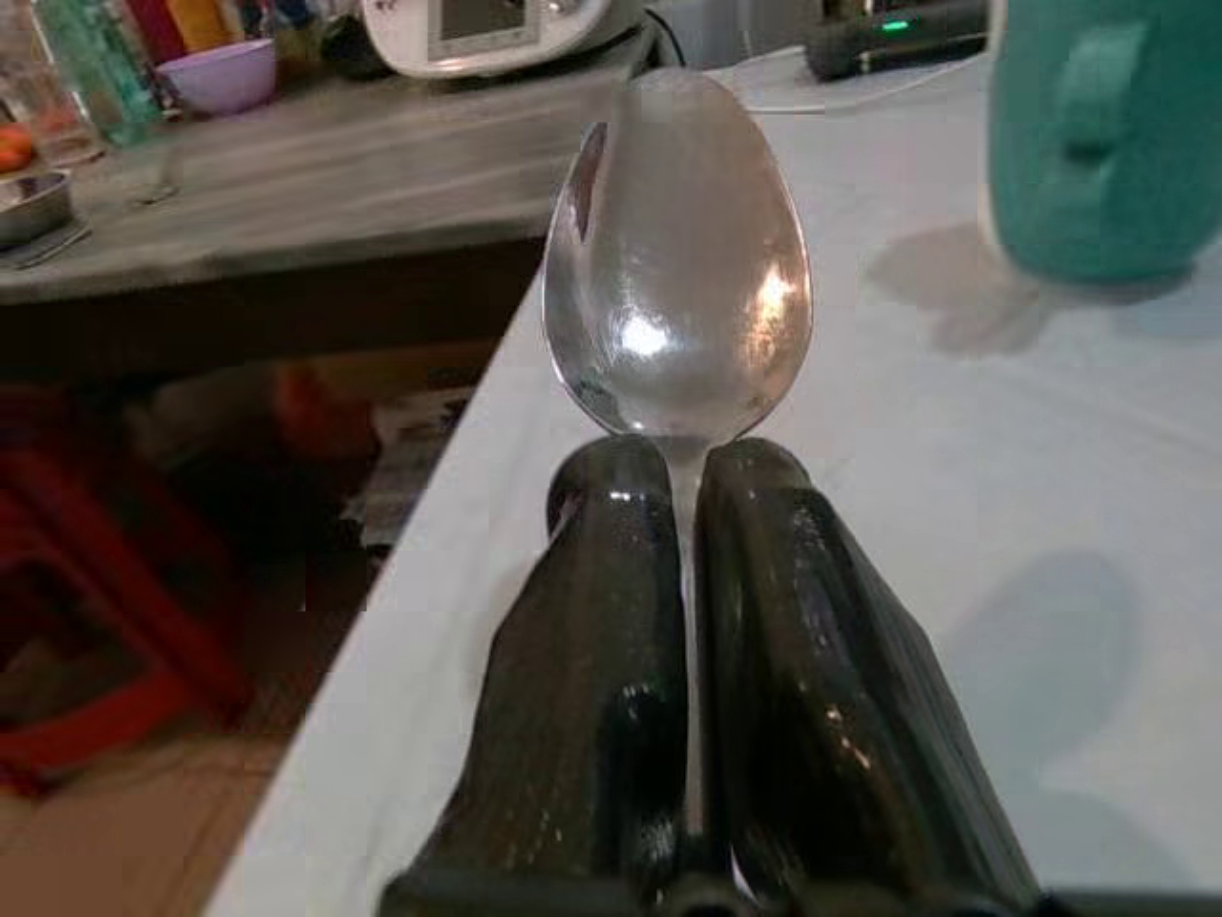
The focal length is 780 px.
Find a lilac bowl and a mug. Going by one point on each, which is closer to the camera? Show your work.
Lilac bowl: pixel (222, 81), depth ≈ 93.1 cm
Mug: pixel (1104, 96), depth ≈ 21.5 cm
Comparison: 21.5 < 93.1
Answer: mug
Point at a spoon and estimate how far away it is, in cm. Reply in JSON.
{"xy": [676, 272], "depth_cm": 12.0}
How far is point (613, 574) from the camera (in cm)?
7.0
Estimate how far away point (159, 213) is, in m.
0.616
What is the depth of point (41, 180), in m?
0.670
